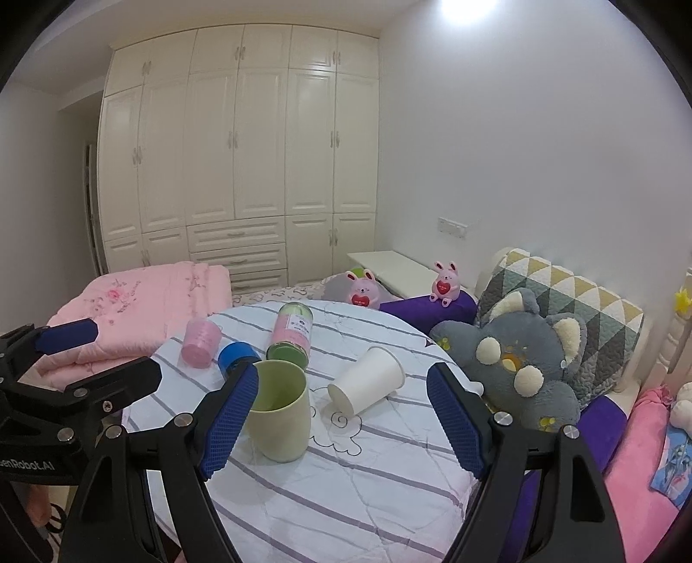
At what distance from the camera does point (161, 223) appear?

Approx. 1646 mm.

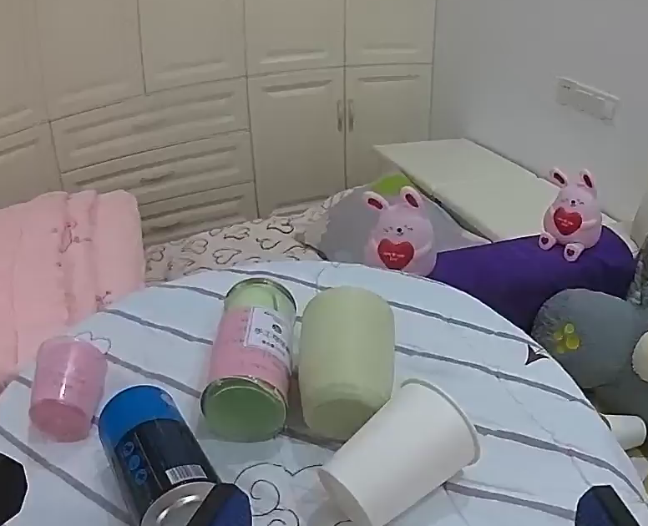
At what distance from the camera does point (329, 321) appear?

Approx. 390 mm.

